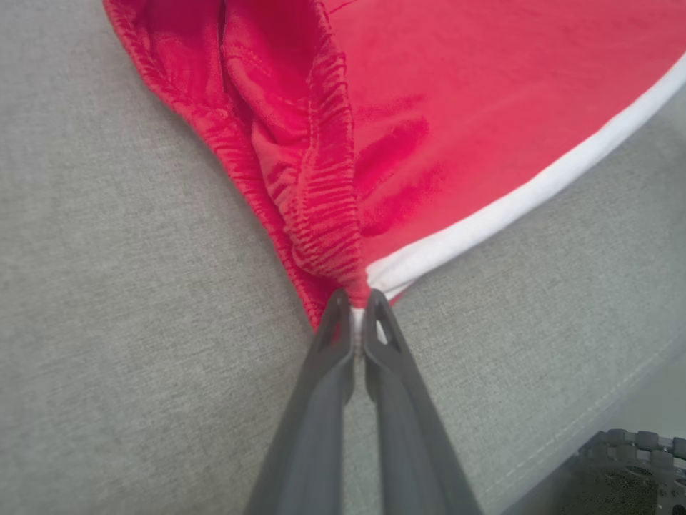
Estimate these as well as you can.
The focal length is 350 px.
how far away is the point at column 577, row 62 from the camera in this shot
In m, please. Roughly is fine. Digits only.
0.18
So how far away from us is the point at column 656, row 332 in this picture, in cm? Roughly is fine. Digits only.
16
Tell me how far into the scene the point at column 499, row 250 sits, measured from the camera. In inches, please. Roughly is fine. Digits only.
6
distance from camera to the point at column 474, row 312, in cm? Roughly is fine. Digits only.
15
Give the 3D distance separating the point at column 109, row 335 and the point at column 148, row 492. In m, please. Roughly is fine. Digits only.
0.05
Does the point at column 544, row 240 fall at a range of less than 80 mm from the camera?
Nope.
